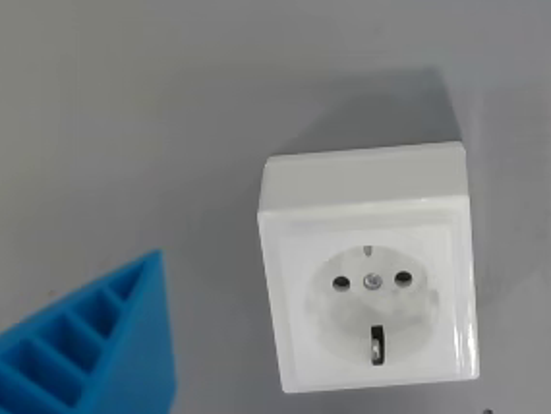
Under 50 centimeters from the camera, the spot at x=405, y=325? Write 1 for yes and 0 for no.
1
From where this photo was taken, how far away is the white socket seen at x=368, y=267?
roughly 35.4 centimeters
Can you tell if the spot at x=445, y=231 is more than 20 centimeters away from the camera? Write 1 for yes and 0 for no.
1
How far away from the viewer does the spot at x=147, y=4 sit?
roughly 36.1 centimeters
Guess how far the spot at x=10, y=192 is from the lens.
roughly 39.0 centimeters
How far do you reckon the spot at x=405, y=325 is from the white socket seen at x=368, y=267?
roughly 2.1 centimeters
